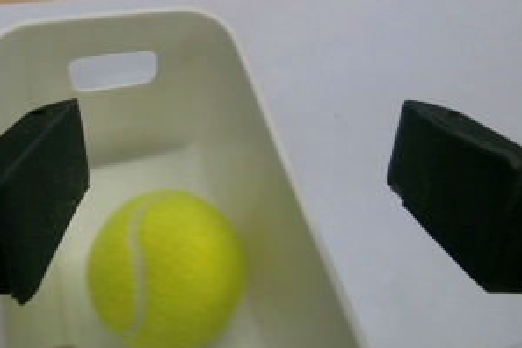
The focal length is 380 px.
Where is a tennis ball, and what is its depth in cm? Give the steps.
Location: (166, 264)
Endpoints: (102, 230), (230, 315)
Apparent span = sqrt((230 - 102)^2 + (315 - 230)^2) = 154 px
True span: about 6.4 cm
Distance from the camera = focal length * true span / apparent span = 380 * 6.4 / 154 = 15.8 cm
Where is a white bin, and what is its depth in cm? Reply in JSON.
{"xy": [180, 134], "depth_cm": 22.5}
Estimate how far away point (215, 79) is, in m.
0.178
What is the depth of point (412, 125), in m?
0.089
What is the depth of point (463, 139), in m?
0.076
